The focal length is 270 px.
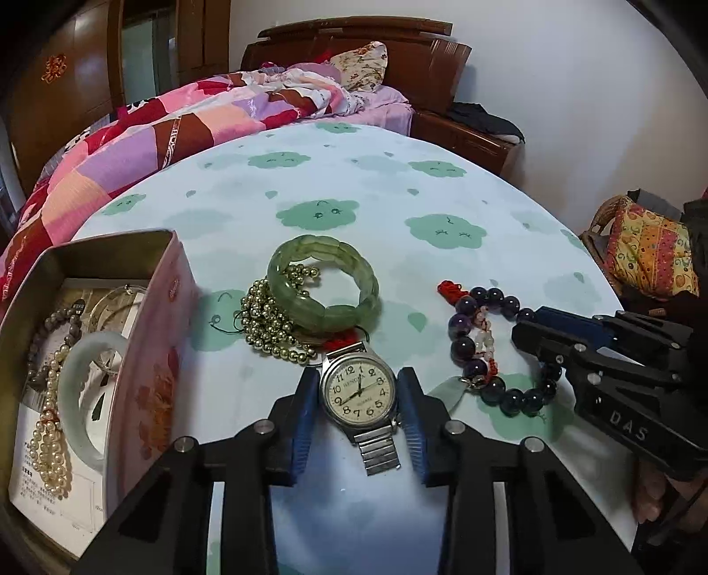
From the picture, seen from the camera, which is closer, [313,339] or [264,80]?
[313,339]

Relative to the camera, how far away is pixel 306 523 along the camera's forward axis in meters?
0.08

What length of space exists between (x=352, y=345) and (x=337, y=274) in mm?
54

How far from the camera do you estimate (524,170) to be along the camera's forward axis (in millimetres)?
1239

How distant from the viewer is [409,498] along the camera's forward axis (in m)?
0.09

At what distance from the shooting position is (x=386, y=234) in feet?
0.65

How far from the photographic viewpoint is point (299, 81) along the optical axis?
2.958ft

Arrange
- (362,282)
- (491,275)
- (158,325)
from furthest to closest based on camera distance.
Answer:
(491,275) > (362,282) > (158,325)

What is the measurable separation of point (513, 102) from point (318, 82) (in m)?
1.05

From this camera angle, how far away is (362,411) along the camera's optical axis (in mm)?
109

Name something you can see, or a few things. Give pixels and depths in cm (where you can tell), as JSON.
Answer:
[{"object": "pale bangle", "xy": [83, 399]}, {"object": "pale cloth", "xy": [336, 185], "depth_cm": 23.7}, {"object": "open pink tin", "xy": [155, 354], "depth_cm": 9.6}, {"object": "green bangle", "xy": [325, 282]}, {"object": "gold bead chain", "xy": [270, 325]}, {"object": "watch", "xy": [358, 391], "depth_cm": 11.3}]

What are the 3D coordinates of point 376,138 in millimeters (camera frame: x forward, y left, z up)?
(317, -27, 224)

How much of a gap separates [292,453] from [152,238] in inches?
5.55

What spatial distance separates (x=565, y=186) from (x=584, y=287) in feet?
4.99

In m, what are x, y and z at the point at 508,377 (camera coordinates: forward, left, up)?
(0.134, -0.086, -0.041)

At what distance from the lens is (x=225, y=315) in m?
0.14

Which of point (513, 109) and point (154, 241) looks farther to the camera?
point (513, 109)

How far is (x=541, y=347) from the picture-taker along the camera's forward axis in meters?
0.12
